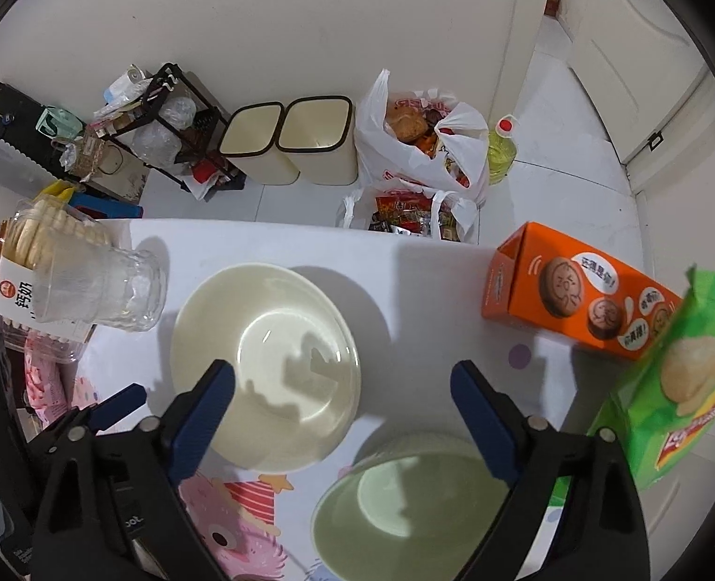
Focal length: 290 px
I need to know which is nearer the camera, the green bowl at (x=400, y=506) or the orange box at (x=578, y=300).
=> the orange box
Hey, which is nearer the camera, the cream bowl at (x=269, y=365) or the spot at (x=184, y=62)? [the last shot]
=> the cream bowl at (x=269, y=365)
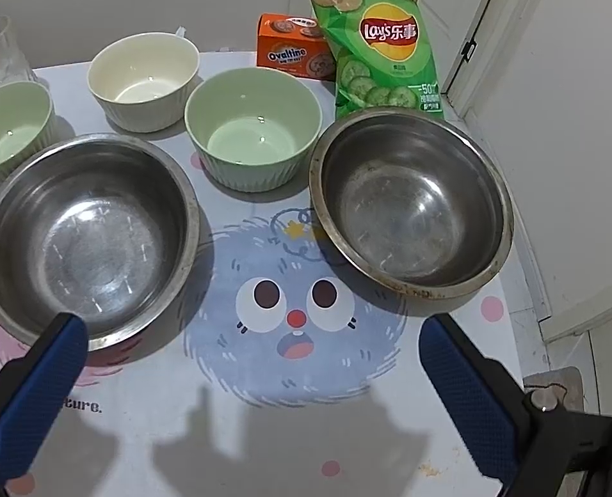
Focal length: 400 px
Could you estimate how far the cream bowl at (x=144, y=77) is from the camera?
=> 14.7 inches
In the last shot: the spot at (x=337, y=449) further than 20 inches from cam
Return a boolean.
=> false
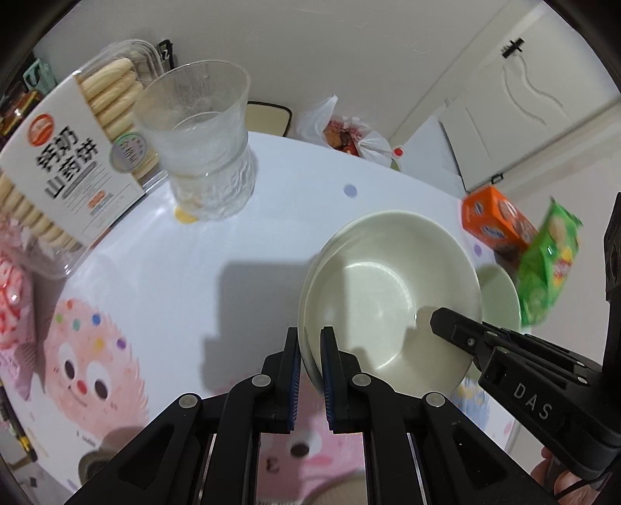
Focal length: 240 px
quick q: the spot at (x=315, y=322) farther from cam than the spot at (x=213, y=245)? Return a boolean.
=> false
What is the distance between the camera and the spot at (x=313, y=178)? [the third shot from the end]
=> 34.4 inches
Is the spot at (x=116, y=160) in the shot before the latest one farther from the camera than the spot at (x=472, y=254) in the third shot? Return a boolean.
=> true
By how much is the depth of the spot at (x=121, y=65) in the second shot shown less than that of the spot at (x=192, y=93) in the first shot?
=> 10.6 inches
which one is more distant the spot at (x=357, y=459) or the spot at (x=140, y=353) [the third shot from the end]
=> the spot at (x=140, y=353)
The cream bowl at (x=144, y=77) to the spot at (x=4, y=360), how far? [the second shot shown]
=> 12.6 inches
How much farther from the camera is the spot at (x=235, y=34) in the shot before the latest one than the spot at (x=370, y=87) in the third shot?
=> 14.6 inches
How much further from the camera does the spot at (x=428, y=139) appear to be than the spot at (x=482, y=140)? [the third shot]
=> 10.0 inches
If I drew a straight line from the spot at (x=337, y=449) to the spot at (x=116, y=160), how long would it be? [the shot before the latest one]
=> 11.2 inches
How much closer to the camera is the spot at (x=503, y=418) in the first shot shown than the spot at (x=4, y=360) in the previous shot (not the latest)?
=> 6.5 inches
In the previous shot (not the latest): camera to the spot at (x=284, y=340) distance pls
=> 11.3 inches
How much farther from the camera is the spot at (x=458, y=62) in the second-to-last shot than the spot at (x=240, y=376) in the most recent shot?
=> 46.0 inches
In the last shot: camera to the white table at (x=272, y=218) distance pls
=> 7.9 inches
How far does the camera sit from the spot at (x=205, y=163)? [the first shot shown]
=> 35.7 inches
